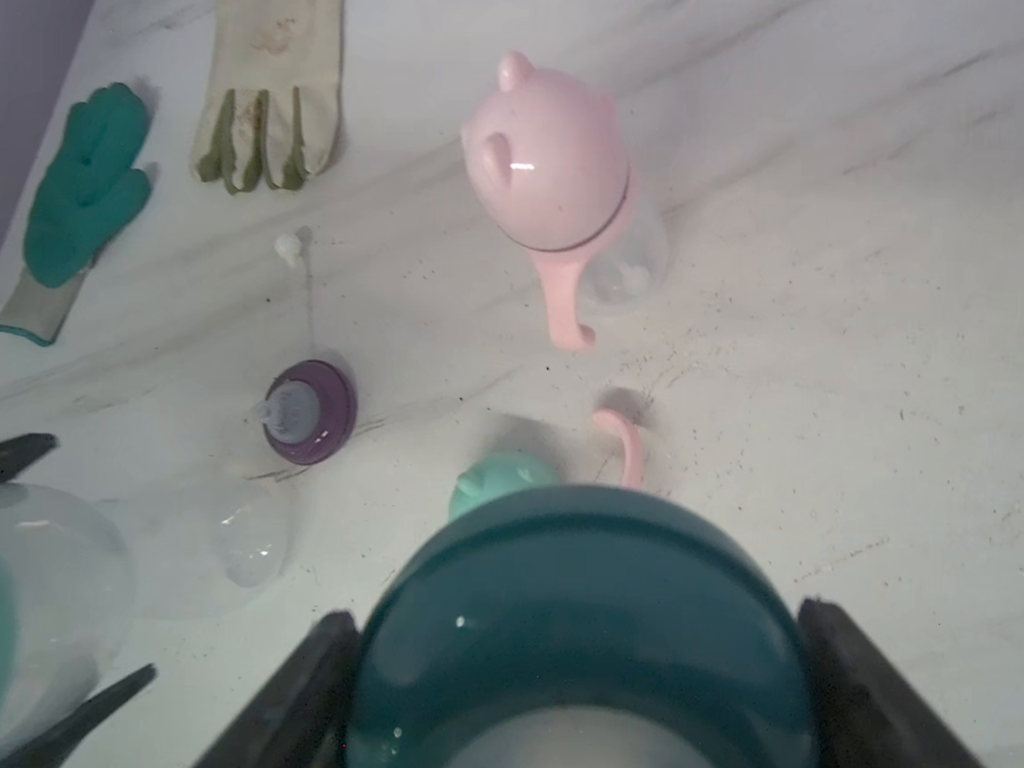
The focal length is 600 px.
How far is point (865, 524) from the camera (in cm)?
33.0
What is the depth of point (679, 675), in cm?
7.0
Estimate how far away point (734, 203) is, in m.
0.393
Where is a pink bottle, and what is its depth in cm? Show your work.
Location: (553, 179)
Edges: (500, 226), (628, 159)
Apparent size = √((628 − 500)² + (226 − 159)²) = 144 px
Actual size ≈ 6.2 cm
Distance = focal length × actual size / apparent size = 600 × 6.2 / 144 = 25.8 cm
